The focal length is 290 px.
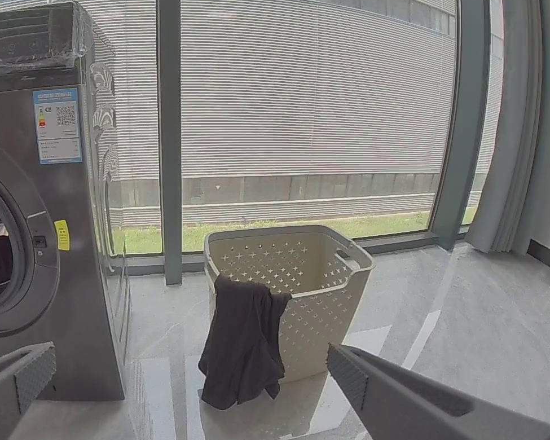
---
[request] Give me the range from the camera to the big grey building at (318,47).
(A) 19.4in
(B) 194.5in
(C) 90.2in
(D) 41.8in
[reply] (D)
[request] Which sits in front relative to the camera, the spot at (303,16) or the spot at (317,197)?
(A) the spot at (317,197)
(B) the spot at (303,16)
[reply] (B)
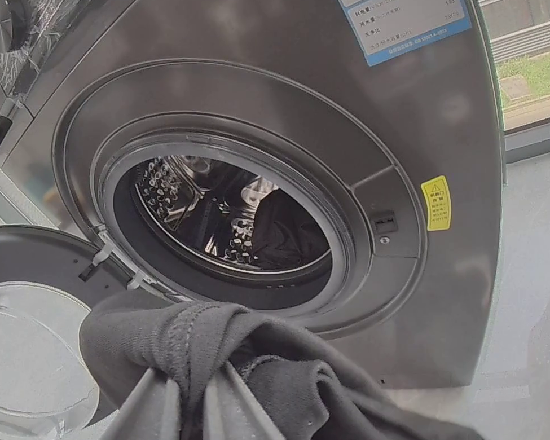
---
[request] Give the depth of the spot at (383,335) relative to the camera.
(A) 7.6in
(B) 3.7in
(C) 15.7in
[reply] (C)
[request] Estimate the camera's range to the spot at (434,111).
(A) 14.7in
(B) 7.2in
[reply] (B)
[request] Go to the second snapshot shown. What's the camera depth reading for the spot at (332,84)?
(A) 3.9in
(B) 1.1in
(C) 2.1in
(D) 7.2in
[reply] (D)
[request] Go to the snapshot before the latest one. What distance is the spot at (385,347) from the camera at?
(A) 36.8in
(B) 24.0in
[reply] (A)
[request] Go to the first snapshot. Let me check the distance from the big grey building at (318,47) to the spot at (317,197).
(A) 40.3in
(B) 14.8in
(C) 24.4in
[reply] (C)
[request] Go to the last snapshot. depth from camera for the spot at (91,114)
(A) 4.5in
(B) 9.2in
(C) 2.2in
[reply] (B)
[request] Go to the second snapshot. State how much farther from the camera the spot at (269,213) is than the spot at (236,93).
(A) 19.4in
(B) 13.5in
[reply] (B)
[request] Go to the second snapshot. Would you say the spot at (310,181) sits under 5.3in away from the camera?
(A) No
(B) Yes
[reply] (A)
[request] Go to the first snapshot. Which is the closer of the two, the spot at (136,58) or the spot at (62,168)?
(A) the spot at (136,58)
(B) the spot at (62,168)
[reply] (B)
